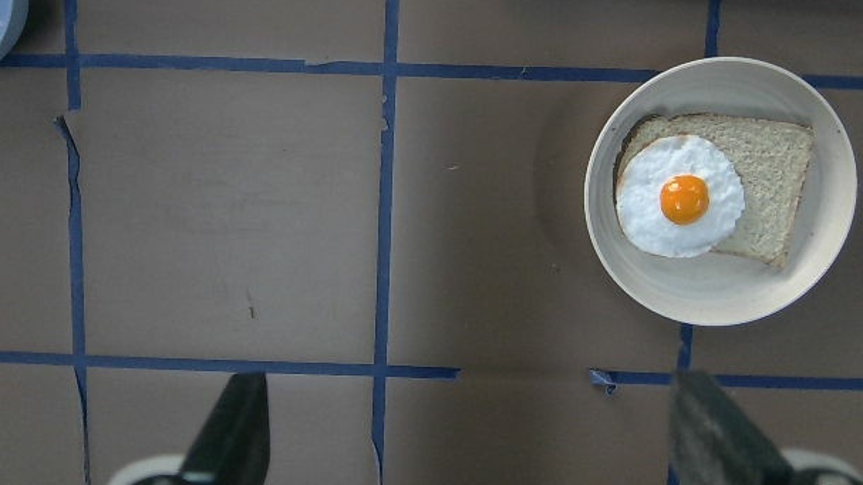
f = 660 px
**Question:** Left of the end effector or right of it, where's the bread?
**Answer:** right

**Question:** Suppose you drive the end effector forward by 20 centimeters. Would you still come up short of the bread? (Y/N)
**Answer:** Y

